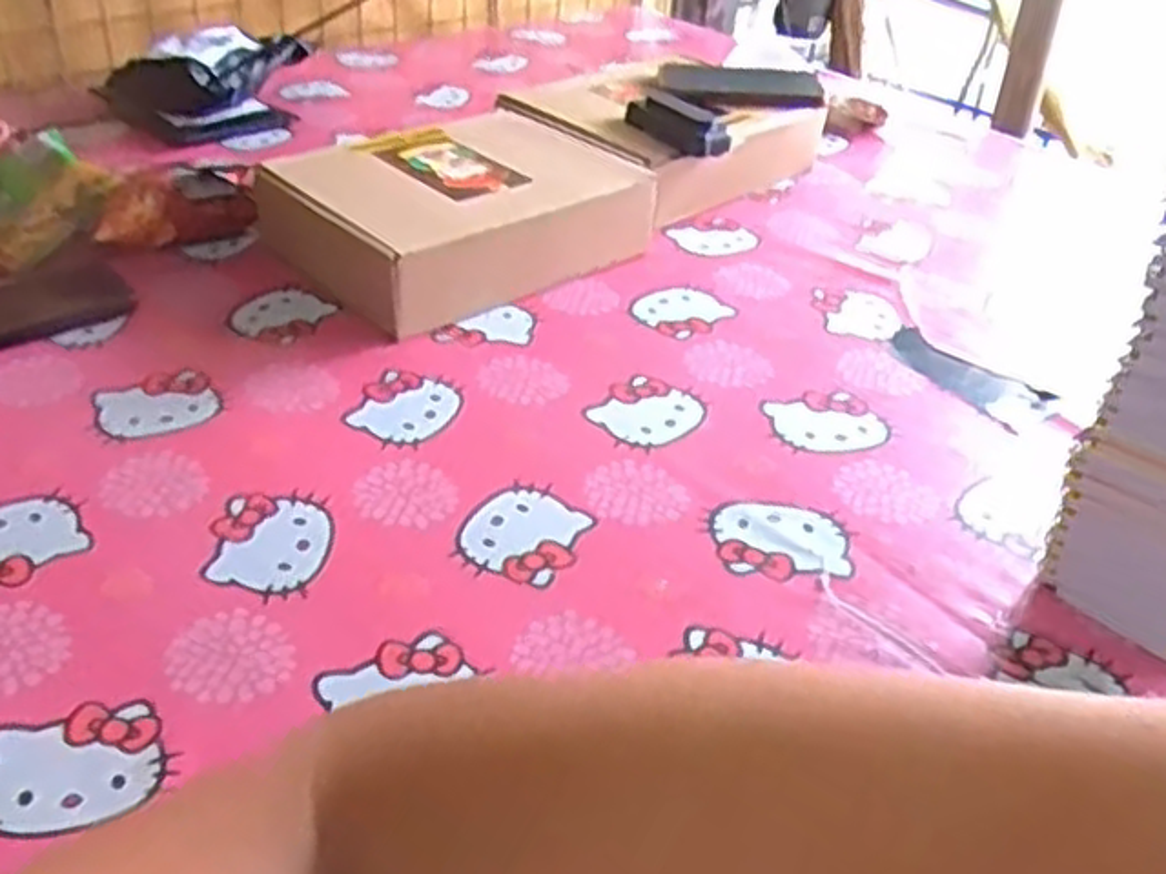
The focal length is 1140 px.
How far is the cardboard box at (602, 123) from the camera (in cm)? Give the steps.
Edge pixels: (498, 95), (805, 171)
Actual size ~ 31.2 cm
Size in the image = sqrt((805 - 498)**2 + (171 - 95)**2) = 316 px
Depth = focal length * actual size / size in the image = 1140 * 31.2 / 316 = 112.6 cm
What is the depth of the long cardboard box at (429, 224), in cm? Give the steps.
Edge pixels: (281, 257), (652, 176)
Actual size ~ 31.8 cm
Size in the image = sqrt((652 - 281)**2 + (257 - 176)**2) = 380 px
Depth = focal length * actual size / size in the image = 1140 * 31.8 / 380 = 95.4 cm
